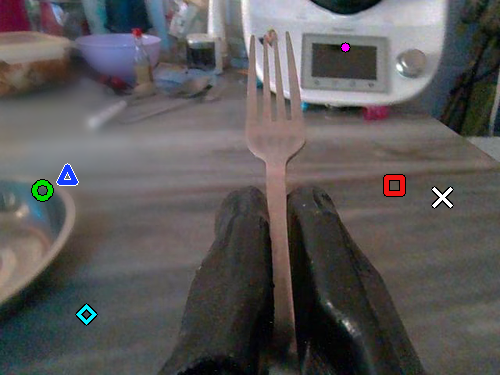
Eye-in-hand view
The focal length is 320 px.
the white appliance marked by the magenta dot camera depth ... 45.0 centimeters.
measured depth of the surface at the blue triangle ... 28.5 centimeters.
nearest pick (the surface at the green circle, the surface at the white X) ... The surface at the green circle.
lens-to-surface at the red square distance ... 28.7 centimeters.
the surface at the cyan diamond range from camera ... 16.7 centimeters.
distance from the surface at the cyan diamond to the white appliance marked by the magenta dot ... 44.6 centimeters.
